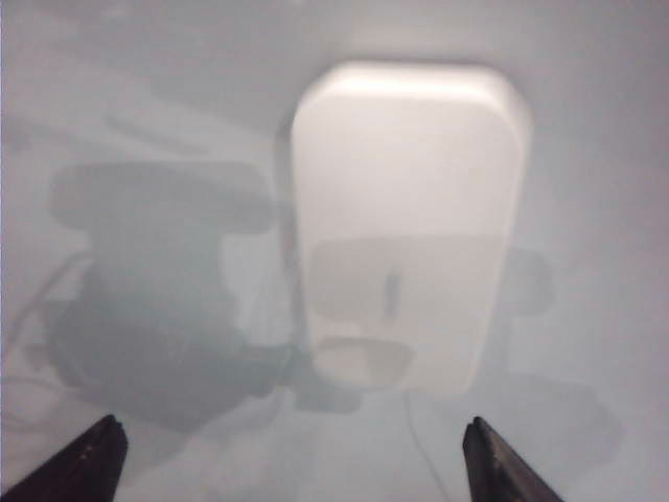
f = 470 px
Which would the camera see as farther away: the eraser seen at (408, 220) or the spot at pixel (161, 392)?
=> The spot at pixel (161, 392)
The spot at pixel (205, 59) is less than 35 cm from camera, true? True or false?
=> True
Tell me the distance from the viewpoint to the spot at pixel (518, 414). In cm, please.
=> About 22.0 cm
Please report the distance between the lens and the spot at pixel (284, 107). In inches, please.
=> About 5.9 in
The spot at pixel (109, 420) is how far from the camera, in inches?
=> About 3.6 in
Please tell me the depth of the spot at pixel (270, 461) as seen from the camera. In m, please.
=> About 0.267 m
